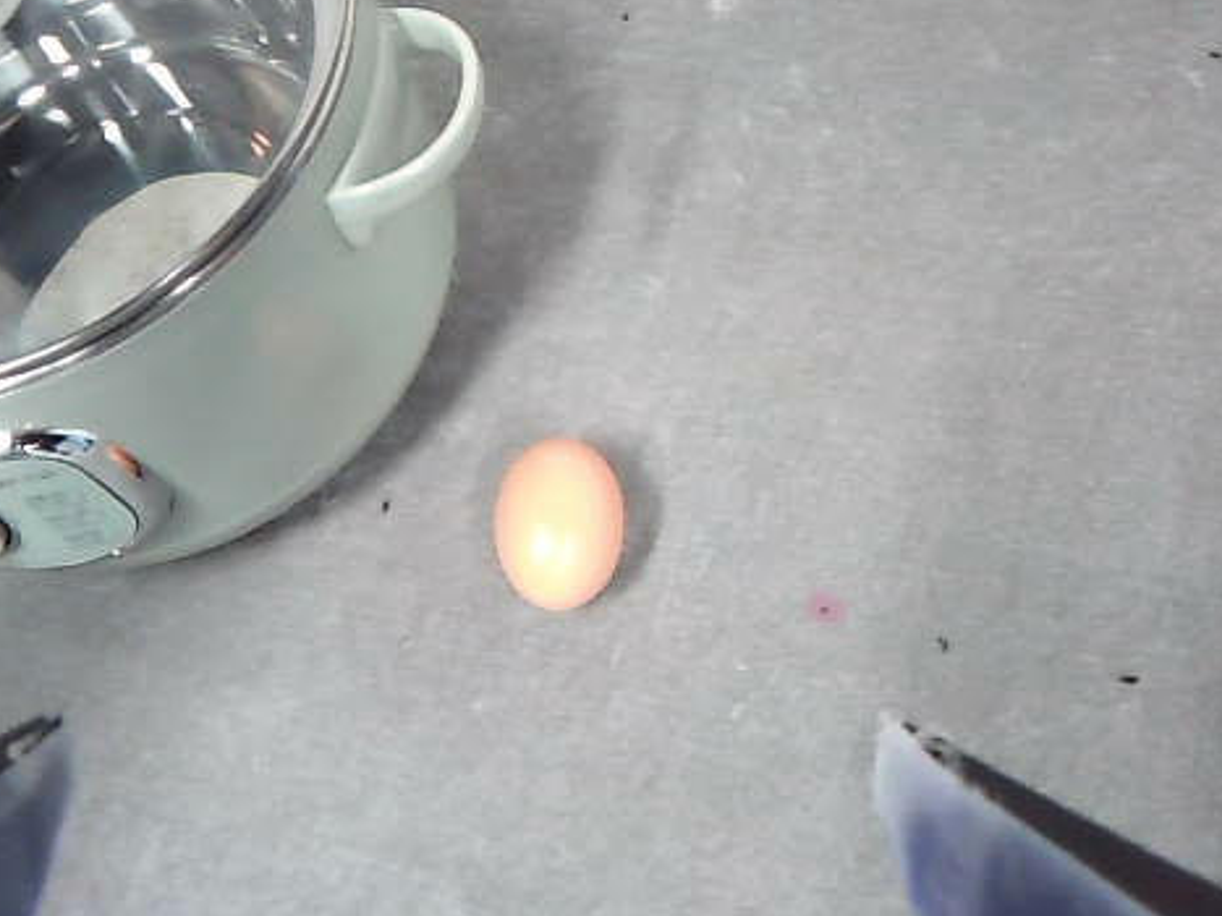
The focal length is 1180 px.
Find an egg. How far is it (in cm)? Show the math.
Location: (558, 527)
Opposite edges: (559, 440), (559, 611)
Size in the image = 611 - 440 = 171 px
True size ≈ 5.6 cm
Distance = focal length * true size / size in the image = 1180 * 5.6 / 171 = 38.6 cm
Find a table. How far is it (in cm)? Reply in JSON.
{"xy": [1006, 289], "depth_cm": 40.9}
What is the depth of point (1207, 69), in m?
0.43
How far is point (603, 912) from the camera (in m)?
0.35
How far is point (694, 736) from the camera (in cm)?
37.0
